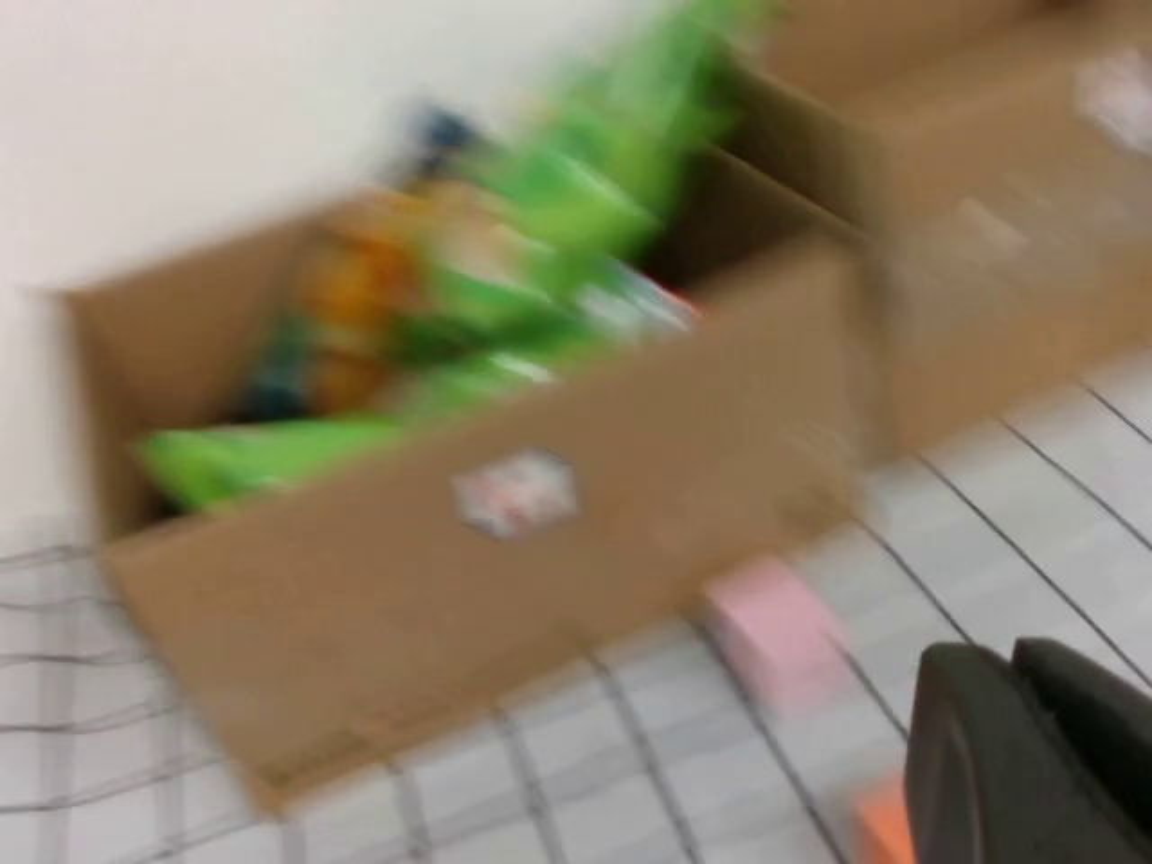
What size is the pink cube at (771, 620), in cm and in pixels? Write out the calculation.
Real size ≈ 6.5 cm
Edges: (745, 567), (813, 702)
Apparent size = √((813 − 745)² + (702 − 567)²) = 151 px
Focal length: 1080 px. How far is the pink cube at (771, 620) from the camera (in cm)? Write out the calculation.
Distance from the camera = focal length × real size ÷ apparent size = 1080 × 6.5 ÷ 151 = 46.5 cm
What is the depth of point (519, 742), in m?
0.466
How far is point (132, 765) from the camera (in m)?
0.486
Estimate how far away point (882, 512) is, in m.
0.529
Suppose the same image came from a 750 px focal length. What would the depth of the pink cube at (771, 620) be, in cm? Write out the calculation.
Distance from the camera = focal length × real size ÷ apparent size = 750 × 6.5 ÷ 151 = 32.3 cm
